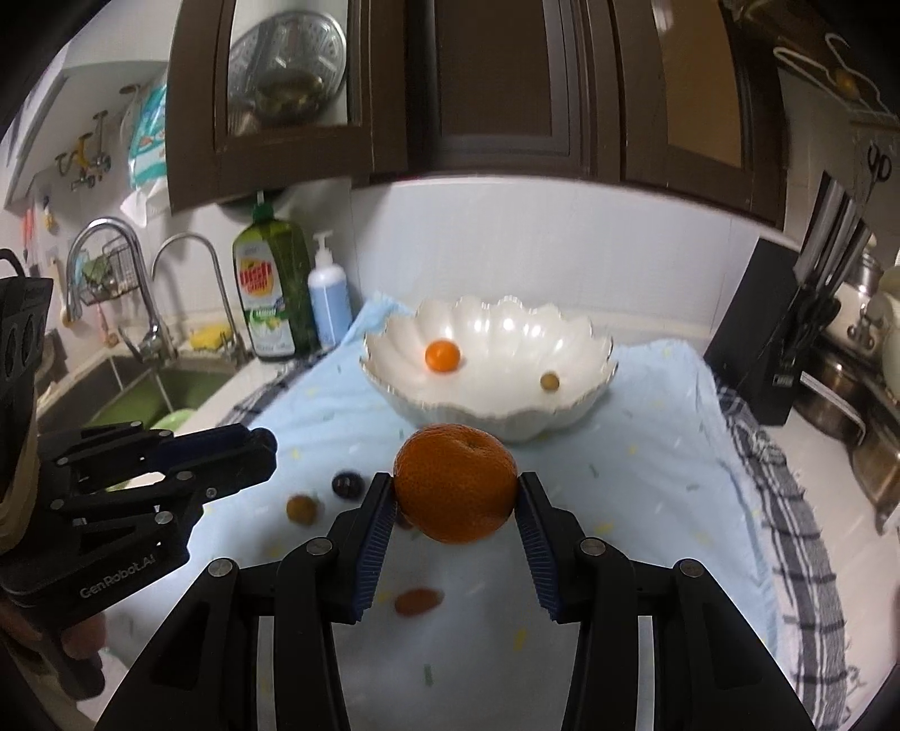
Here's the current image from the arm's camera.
### Would the tangerine at (442,353) lead if the big orange at (454,475) and the tangerine at (442,353) got reeled in toward the camera together?
no

### Which side edge of the image is the green dish soap bottle at (273,267) close to, left or right?
left

### If this scene were split into depth-ordered layers for compositing, would the layer for the green dish soap bottle at (273,267) sit below the layer for the big orange at (454,475)?
yes

### Someone behind the camera has a finger on the big orange at (454,475). Should I tell them to slide it right or left to reach the green dish soap bottle at (273,267)?
left

